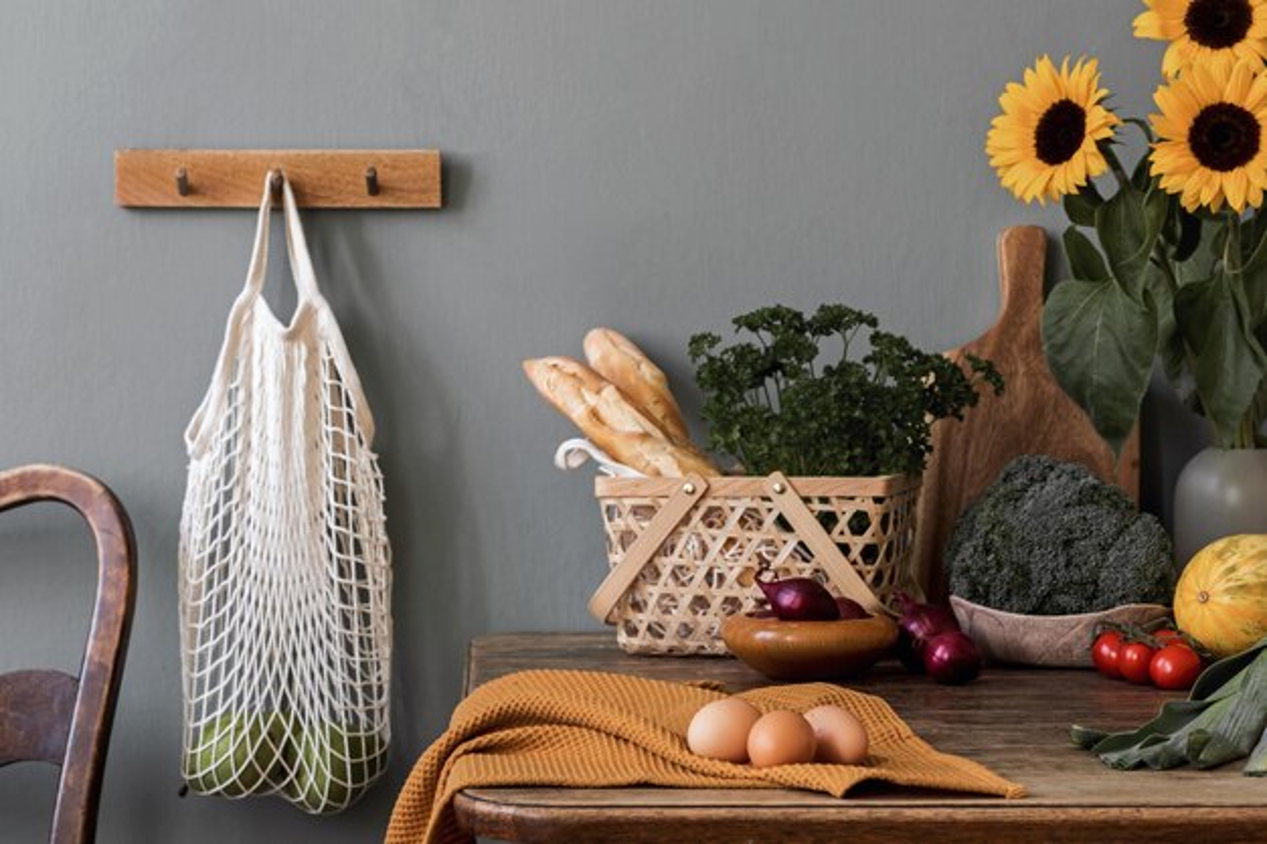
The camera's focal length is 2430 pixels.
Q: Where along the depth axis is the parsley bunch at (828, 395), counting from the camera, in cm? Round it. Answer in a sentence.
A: The camera is separated from the parsley bunch at (828, 395) by 214 centimetres.
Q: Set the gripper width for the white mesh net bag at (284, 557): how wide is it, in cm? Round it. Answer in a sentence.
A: Measured across, the white mesh net bag at (284, 557) comes to 19 centimetres.
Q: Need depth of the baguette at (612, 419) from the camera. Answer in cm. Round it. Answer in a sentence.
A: Measured from the camera, the baguette at (612, 419) is 226 centimetres away.
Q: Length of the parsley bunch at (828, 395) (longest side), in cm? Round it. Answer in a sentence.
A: The longest side of the parsley bunch at (828, 395) is approximately 27 centimetres.
